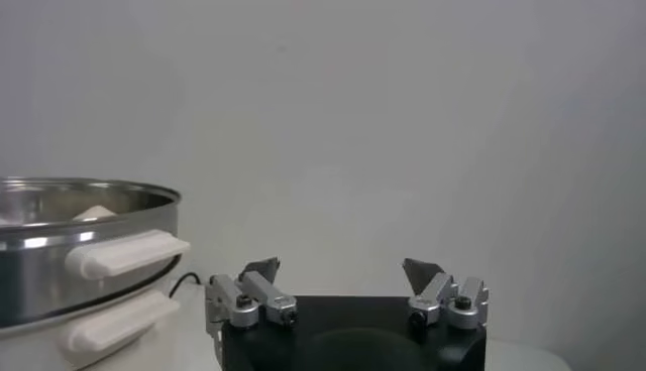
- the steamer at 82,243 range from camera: 9.9 inches
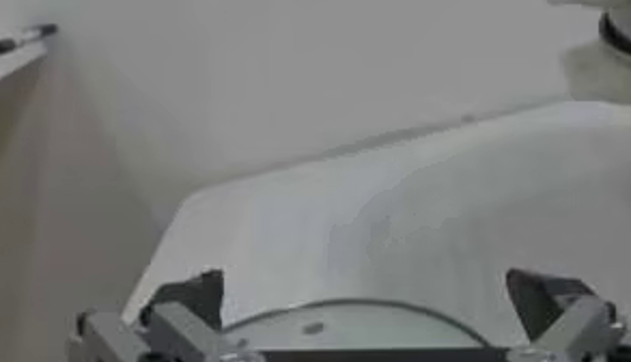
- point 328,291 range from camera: 21.1 inches
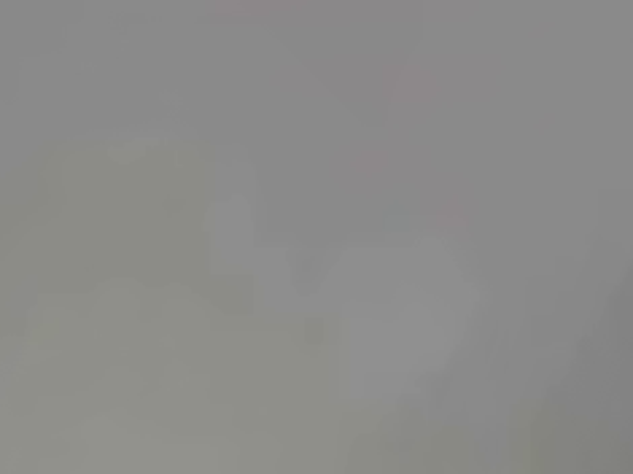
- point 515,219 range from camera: 21.1 inches
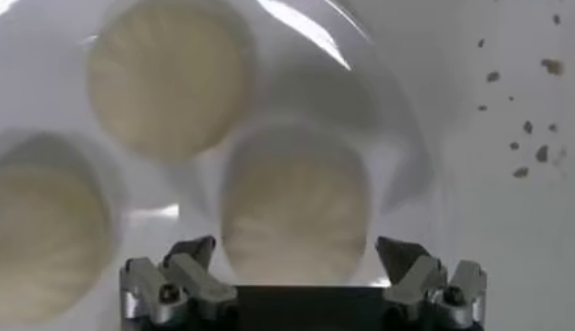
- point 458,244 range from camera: 10.9 inches
